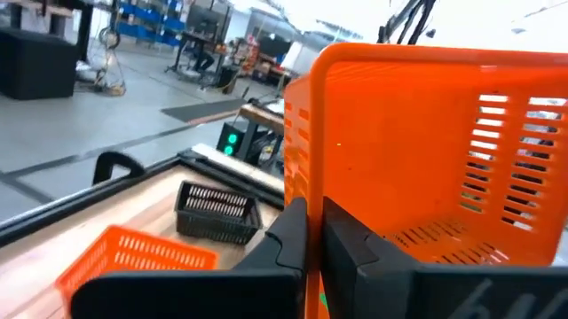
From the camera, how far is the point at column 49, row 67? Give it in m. around 2.816 meters
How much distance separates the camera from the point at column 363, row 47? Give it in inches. around 3.1 inches
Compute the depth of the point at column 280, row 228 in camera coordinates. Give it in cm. around 7.6 centimeters
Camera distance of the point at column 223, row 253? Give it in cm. around 49.8 centimeters
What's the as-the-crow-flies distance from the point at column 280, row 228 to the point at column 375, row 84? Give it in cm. around 13.8 centimeters
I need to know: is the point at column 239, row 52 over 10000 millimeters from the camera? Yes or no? no
